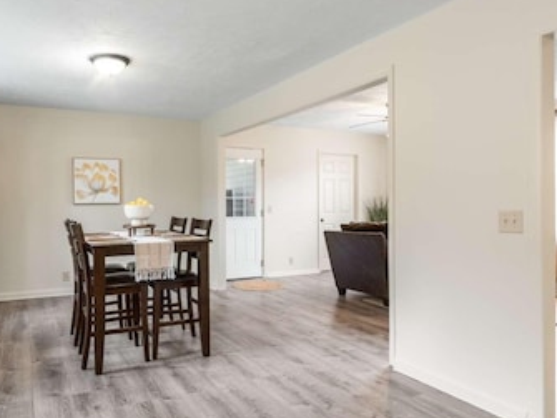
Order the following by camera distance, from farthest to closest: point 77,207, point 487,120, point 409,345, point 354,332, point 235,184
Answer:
point 235,184
point 77,207
point 354,332
point 409,345
point 487,120

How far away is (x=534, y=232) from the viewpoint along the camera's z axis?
251 cm

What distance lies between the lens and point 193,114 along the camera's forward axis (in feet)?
19.8

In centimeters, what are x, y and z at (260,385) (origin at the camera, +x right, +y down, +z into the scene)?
(-14, 113, 290)

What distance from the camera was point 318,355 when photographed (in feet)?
11.5

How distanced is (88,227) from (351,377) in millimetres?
3990

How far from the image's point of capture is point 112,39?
10.5ft

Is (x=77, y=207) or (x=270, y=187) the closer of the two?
(x=77, y=207)

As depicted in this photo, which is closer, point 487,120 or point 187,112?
point 487,120

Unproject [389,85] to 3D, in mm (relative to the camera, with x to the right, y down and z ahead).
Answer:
(746, -860, 3309)

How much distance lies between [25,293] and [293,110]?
12.8 feet

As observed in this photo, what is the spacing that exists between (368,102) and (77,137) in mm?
3689

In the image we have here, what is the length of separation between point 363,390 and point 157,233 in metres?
2.11

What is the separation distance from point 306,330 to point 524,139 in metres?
2.43

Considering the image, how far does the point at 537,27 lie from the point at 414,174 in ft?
3.40

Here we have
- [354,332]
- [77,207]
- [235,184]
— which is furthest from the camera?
[235,184]

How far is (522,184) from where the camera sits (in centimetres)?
256

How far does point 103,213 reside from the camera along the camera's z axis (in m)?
5.74

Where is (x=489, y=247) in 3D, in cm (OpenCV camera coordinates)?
(115, 21, 272)

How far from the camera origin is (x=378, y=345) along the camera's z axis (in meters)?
3.79

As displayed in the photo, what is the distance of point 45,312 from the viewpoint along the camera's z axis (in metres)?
4.60

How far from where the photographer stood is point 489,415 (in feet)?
8.66
